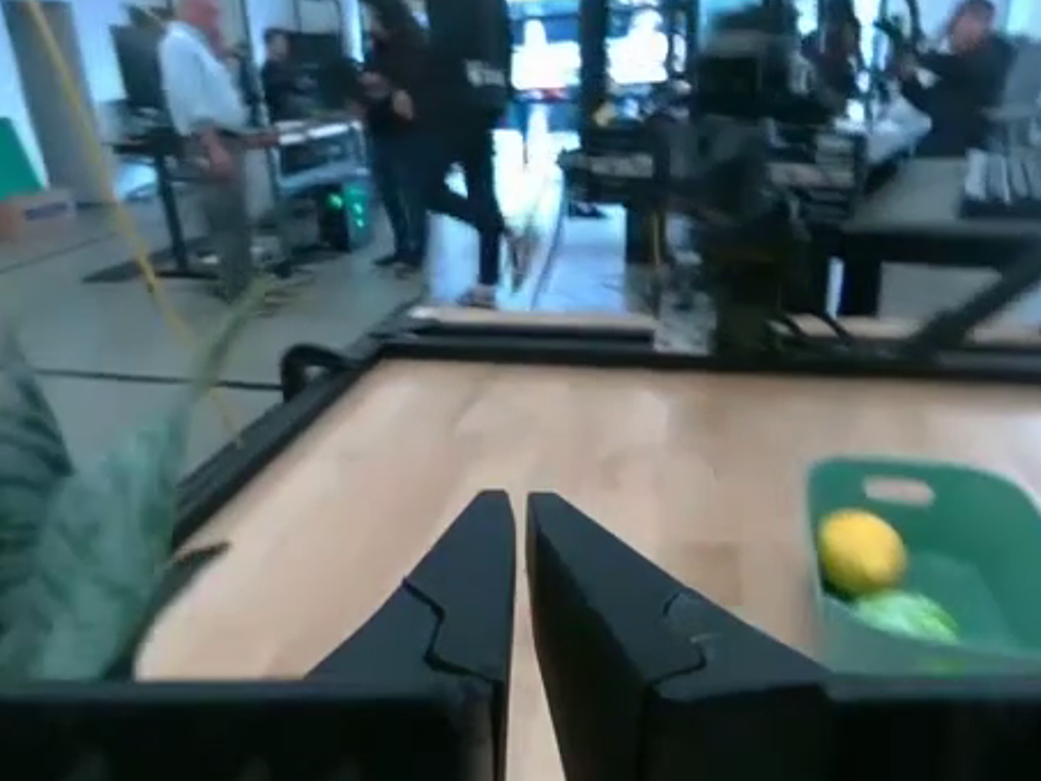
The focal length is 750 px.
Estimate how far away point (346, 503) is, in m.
0.53
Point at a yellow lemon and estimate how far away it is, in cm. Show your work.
Location: (860, 547)
Endpoints: (820, 559), (901, 541)
Span in the image = √((901 - 820)² + (559 - 541)²) = 83 px
Physical span ≈ 4.0 cm
Depth = focal length · physical span / span in the image = 750 · 4.0 / 83 = 36.1 cm
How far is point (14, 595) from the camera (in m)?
0.19
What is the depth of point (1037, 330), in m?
0.69
